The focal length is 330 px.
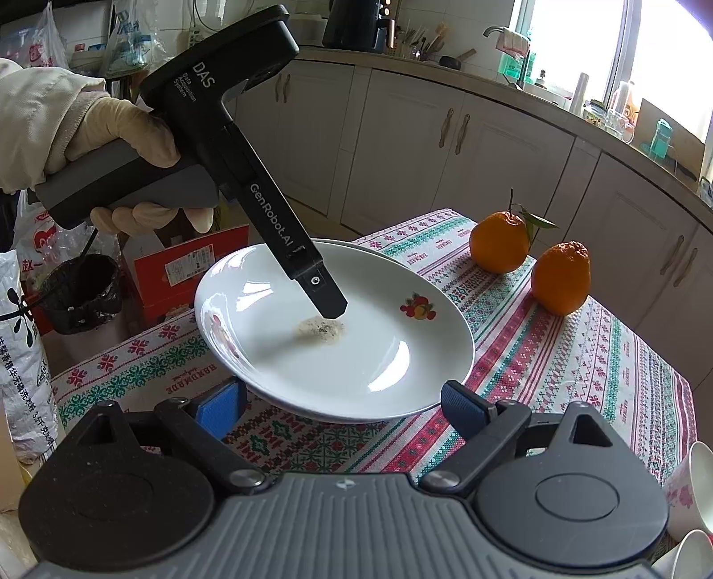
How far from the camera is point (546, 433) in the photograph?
7.8cm

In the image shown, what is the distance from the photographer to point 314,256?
0.557ft

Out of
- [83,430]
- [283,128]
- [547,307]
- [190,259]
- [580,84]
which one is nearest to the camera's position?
[83,430]

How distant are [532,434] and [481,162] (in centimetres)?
105.0

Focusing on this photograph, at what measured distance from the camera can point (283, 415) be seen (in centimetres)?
20.8

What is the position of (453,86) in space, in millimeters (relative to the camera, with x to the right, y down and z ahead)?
(342, -698, 849)

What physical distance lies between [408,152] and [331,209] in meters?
0.469

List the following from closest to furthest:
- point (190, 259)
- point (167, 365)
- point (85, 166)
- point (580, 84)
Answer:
point (85, 166) → point (167, 365) → point (190, 259) → point (580, 84)

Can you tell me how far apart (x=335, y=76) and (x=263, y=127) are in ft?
1.764

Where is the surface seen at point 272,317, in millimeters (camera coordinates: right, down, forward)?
(-48, 8, 214)

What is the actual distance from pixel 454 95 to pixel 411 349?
3.288ft

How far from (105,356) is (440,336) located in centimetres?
24.6

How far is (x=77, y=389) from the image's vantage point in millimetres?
174

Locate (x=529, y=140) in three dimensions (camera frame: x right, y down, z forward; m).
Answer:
(0.547, -0.493, 0.790)

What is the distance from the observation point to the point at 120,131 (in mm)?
136

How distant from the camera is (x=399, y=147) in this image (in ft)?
3.553

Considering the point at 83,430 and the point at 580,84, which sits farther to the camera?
the point at 580,84

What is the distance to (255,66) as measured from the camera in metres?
0.133

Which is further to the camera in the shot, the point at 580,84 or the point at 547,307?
the point at 580,84

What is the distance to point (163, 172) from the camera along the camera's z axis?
0.532ft

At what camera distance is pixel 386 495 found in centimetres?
5.2

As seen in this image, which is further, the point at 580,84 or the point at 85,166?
the point at 580,84

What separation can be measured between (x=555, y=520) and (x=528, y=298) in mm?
398
